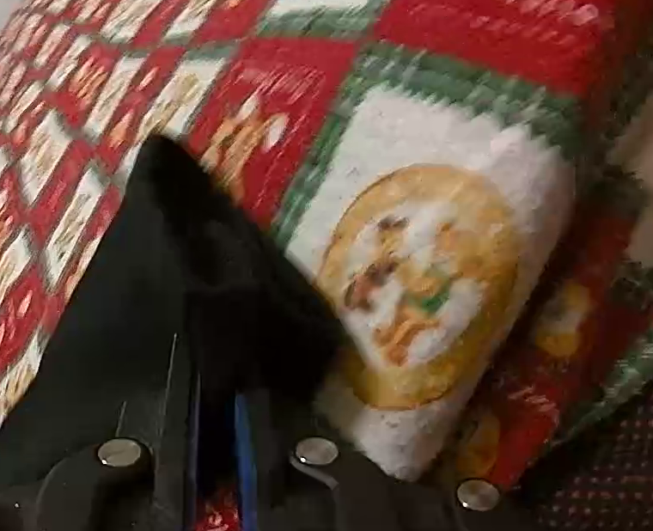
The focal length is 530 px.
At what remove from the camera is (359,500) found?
72mm

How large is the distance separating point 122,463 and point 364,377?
0.053 m

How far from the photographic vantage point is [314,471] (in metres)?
0.079

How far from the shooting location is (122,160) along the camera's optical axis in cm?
31.2

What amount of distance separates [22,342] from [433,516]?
349 millimetres

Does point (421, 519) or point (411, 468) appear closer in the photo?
point (421, 519)

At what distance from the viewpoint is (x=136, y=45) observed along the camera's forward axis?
43.7 centimetres

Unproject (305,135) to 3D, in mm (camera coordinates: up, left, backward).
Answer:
(37, 5, -146)

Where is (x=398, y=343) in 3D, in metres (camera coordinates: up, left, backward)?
(-0.016, -0.015, -0.106)

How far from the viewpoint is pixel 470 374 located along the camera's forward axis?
0.102 metres

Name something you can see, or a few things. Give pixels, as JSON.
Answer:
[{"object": "pants", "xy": [193, 254]}]

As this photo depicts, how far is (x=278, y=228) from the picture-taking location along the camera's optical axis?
14.2 cm

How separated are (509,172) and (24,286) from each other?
0.390m

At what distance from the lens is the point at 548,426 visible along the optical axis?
0.365 ft

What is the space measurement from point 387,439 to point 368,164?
0.062m

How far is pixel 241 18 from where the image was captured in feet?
0.767

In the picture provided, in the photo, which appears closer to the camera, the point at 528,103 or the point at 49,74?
the point at 528,103

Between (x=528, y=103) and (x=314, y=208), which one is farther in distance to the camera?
(x=314, y=208)
